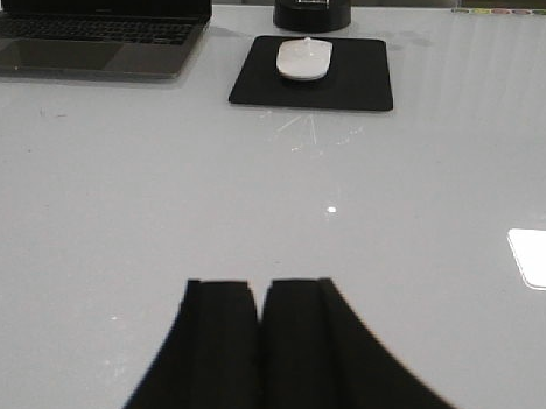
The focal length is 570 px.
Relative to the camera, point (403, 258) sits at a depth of 38.1 centimetres.
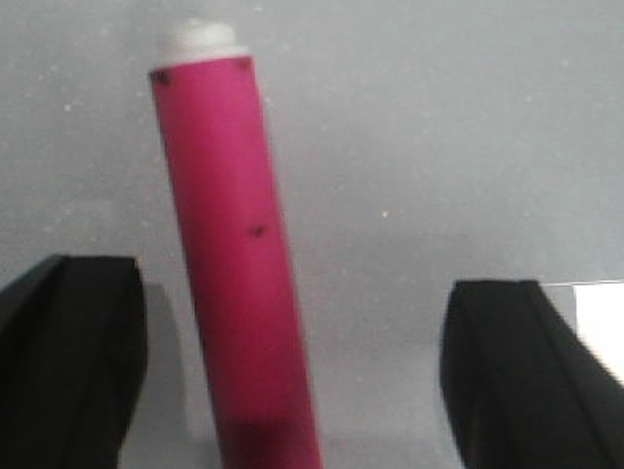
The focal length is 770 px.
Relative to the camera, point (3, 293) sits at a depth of 9.7 centimetres.
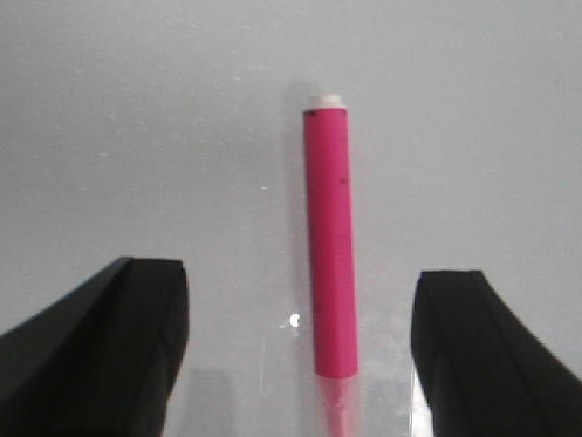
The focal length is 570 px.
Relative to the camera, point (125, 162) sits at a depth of 20.3 centimetres.
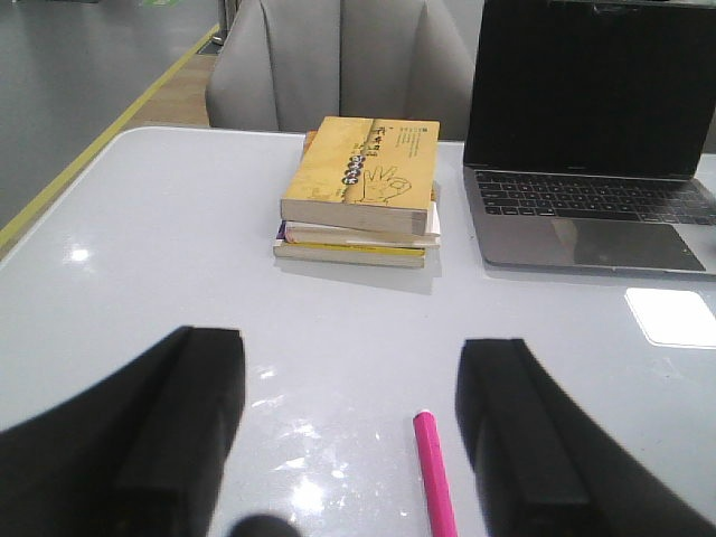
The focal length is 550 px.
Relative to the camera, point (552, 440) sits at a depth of 7.8 centimetres.
